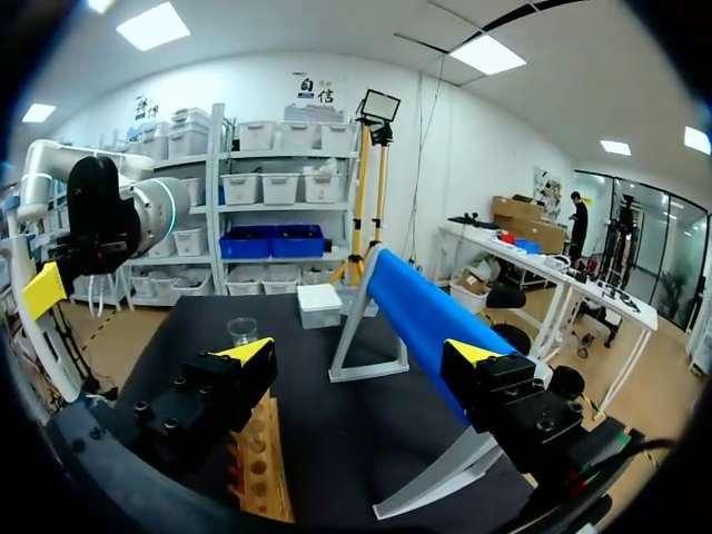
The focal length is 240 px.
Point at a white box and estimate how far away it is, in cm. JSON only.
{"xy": [319, 303], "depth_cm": 58.6}
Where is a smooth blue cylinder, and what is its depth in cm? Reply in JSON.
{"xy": [423, 318], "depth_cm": 21.6}
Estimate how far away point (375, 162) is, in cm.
228.0
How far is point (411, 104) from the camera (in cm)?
220.0
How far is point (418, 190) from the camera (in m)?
2.557
